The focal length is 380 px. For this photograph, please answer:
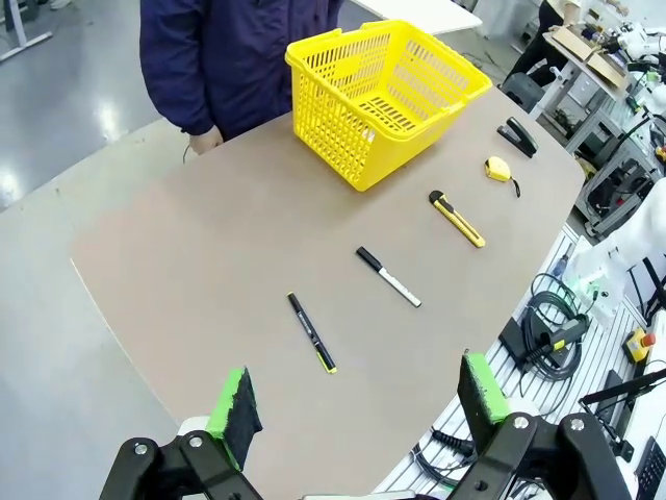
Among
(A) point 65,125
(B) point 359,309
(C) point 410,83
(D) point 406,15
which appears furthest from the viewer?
(A) point 65,125

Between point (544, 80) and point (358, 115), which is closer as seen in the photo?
point (358, 115)

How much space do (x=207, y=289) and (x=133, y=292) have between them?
114mm

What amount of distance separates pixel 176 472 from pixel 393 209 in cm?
63.3

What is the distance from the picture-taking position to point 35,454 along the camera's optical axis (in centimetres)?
94.3

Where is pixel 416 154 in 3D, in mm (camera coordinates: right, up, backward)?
(178, 203, -752)

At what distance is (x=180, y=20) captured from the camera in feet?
1.883

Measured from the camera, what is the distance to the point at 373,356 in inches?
21.46

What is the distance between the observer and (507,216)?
2.486 feet

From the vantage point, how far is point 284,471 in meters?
0.439

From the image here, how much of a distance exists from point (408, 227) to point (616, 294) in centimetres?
69.9

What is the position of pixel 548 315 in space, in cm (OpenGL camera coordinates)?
(55.5, -15.9, -84.3)

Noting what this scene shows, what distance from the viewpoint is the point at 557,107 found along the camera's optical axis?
293.2cm

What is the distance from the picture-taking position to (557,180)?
882 mm

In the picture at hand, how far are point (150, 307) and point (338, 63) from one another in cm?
54.9

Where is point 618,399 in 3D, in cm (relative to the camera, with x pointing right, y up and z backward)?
(78.2, -39.9, -75.4)

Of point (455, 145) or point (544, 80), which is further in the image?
point (544, 80)

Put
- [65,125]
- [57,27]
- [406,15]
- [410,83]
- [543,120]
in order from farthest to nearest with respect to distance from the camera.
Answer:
[543,120] > [57,27] > [65,125] > [406,15] > [410,83]

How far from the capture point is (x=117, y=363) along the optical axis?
1.212 meters

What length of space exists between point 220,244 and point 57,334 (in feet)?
3.737

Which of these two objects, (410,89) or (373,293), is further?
(410,89)

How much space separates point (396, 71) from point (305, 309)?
0.581m

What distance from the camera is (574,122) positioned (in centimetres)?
285.1
